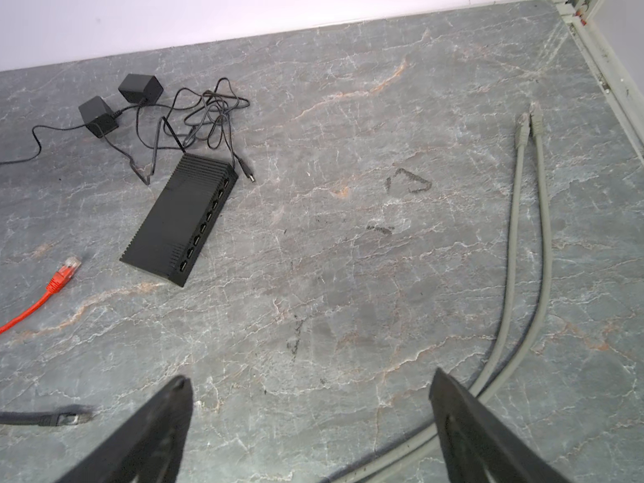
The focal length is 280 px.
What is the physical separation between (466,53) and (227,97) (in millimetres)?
339

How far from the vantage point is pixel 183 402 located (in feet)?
0.29

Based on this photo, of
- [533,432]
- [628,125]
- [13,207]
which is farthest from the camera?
[13,207]

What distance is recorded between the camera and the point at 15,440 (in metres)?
0.26

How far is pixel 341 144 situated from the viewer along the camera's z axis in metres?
0.35

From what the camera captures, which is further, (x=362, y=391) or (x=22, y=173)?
(x=22, y=173)

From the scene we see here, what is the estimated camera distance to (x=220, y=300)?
0.945 ft

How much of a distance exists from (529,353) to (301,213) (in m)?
0.24

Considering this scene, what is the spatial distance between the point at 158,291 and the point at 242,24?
43.6 cm

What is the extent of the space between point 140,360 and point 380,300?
242mm

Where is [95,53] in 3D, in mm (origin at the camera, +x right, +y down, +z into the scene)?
(-427, -332, 498)

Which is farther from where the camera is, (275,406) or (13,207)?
(13,207)

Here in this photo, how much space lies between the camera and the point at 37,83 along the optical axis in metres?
0.48

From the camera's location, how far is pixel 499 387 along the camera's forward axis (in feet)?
0.75

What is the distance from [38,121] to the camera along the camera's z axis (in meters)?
0.44

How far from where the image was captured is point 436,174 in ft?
1.04

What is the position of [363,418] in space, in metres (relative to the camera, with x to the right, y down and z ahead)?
(0.034, 0.136, 0.236)

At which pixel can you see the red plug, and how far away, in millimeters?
(64, 270), 307 millimeters
